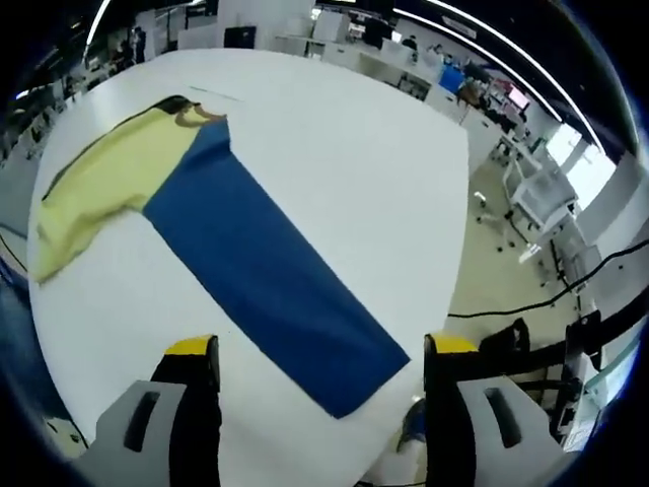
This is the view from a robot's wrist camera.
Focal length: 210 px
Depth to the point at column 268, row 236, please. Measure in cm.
About 20.5 cm.
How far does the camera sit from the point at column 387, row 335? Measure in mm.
About 178 mm.
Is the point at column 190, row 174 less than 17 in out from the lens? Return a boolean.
True
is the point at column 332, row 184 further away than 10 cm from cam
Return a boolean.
True
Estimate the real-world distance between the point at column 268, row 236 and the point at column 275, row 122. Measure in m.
About 0.244 m.
